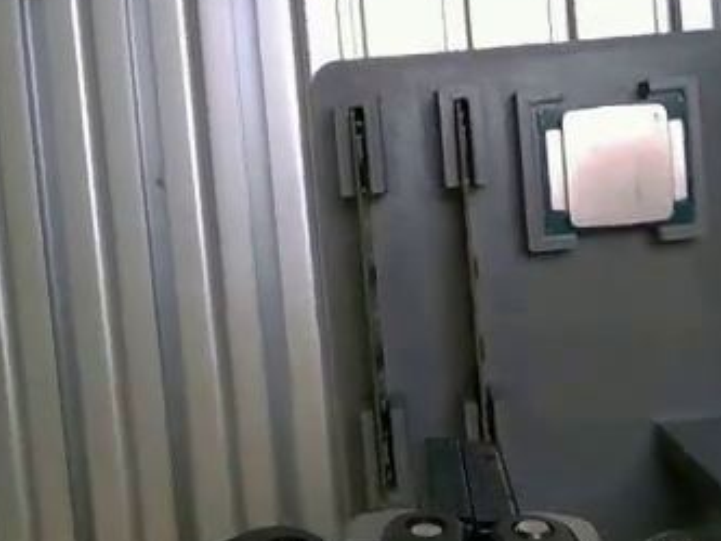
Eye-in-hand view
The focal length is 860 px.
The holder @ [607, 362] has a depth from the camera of 31.8 centimetres.
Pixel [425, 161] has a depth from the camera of 31.5 centimetres.
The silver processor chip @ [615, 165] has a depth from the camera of 29.8 centimetres.
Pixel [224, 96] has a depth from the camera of 32.5 centimetres.
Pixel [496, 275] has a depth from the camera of 31.7 centimetres.
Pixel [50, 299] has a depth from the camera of 33.5 centimetres.
